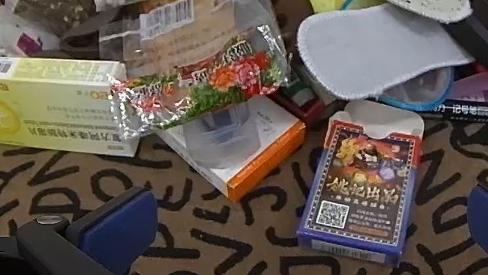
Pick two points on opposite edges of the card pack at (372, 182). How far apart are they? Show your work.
True size ≈ 6.1 cm
Edge pixels: (316, 168), (415, 193)
Size in pixels = √((415 - 316)² + (193 - 168)²) = 102 px
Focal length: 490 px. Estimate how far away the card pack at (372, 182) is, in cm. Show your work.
Depth = focal length · true size / size in pixels = 490 · 6.1 / 102 = 29.3 cm
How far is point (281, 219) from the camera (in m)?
0.283
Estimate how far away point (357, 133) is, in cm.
31.3
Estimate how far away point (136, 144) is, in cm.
30.5
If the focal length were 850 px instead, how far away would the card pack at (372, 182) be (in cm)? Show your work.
Depth = focal length · true size / size in pixels = 850 · 6.1 / 102 = 50.8 cm
